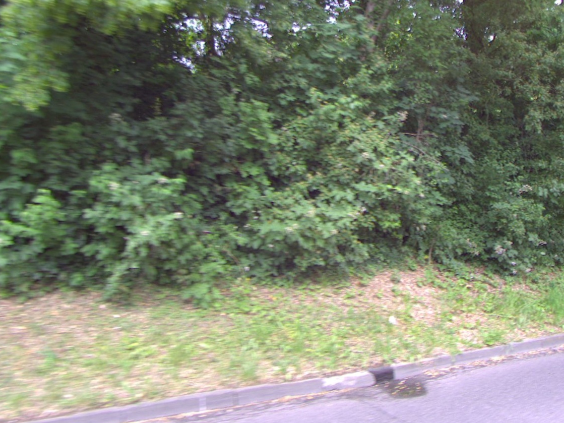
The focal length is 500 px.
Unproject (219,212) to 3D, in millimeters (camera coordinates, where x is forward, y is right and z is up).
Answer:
(7027, -883, -12)

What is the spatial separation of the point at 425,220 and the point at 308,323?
147 inches

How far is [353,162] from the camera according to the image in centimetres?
800

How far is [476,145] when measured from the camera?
11014 millimetres

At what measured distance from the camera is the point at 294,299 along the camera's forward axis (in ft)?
22.6

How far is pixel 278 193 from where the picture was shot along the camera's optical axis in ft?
26.1

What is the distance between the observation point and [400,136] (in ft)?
29.6

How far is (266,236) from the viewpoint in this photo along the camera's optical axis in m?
6.99

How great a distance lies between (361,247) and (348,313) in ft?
6.54

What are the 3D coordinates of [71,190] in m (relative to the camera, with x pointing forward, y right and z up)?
(5.66, -2.38, 0.23)

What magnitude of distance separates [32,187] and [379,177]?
5006 mm

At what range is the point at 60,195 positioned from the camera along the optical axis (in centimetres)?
575

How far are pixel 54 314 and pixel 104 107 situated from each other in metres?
2.36

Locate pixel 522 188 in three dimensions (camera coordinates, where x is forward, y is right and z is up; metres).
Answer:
(9.94, 4.82, 0.43)

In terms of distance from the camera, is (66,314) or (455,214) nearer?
(66,314)

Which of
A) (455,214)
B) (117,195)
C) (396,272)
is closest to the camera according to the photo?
(117,195)

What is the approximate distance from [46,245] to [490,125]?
8963 mm

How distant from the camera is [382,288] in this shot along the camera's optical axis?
7862 mm

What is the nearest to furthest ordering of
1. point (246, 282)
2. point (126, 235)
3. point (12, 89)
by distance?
point (12, 89)
point (126, 235)
point (246, 282)

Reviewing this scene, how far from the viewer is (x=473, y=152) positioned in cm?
1078

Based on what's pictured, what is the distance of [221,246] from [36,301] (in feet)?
7.94

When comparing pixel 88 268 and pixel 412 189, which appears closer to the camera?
pixel 88 268

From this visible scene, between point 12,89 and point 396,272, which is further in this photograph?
point 396,272
